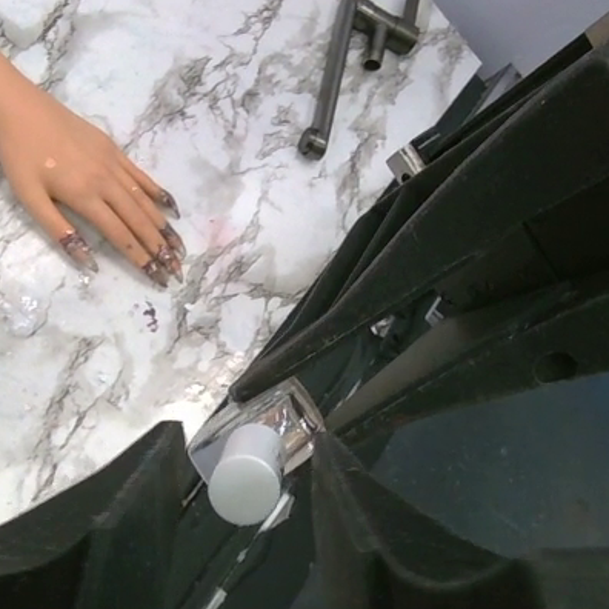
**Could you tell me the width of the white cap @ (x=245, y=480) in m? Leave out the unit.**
0.014

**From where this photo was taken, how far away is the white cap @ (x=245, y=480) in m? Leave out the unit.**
0.125

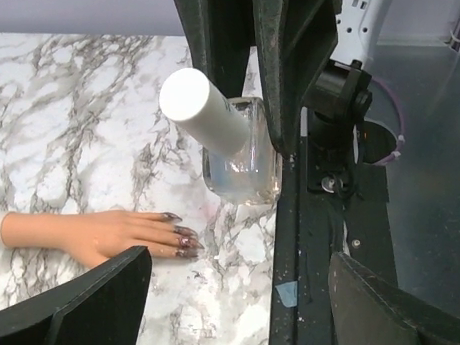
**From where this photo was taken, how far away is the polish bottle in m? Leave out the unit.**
0.133

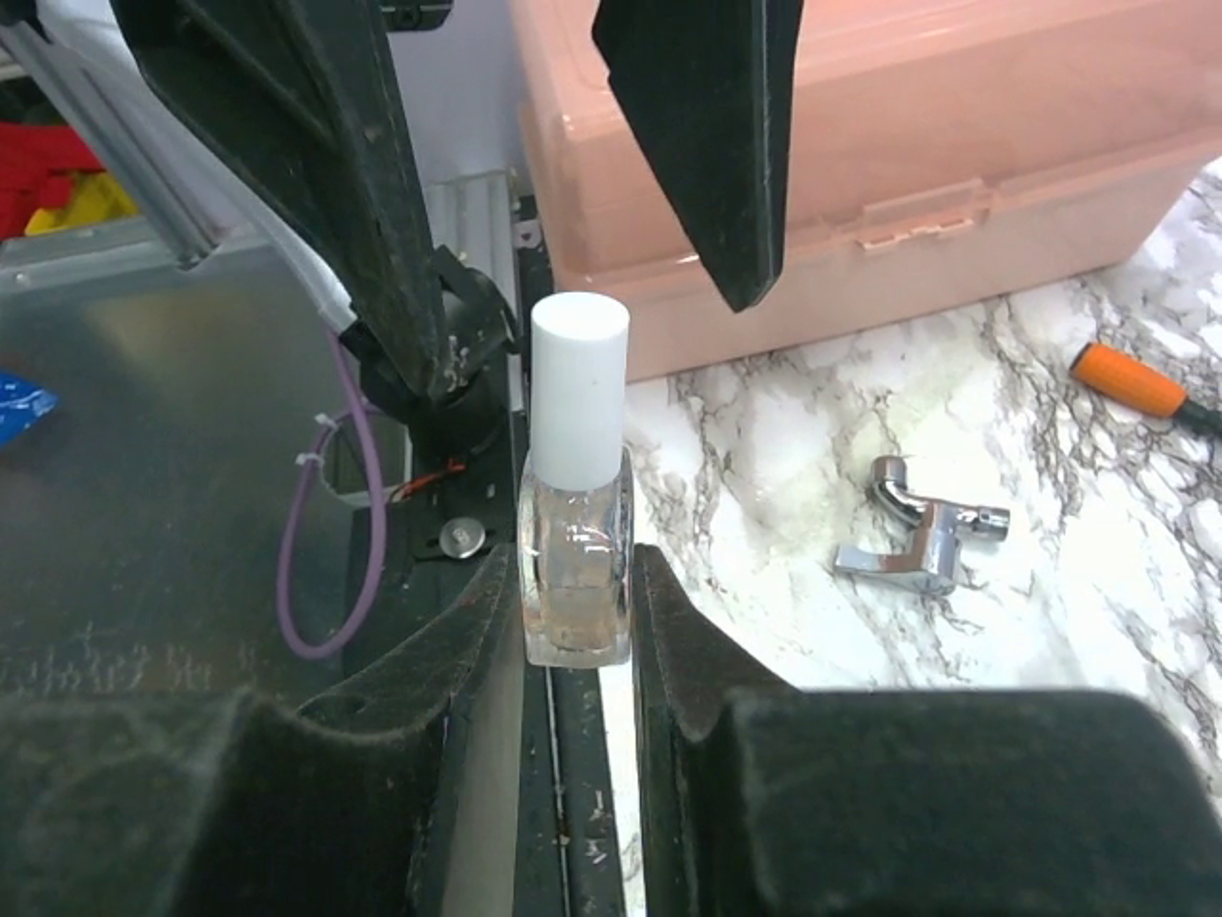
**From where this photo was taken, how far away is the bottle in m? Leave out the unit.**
0.129

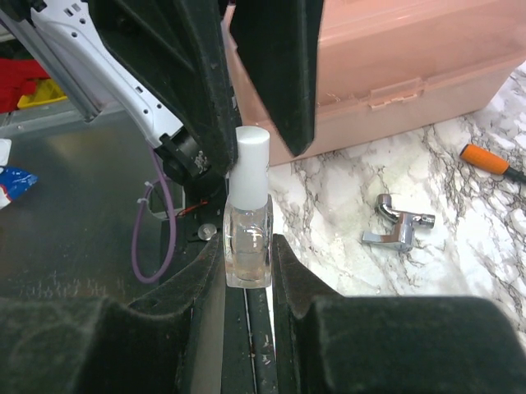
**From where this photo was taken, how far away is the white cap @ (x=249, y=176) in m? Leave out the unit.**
0.124

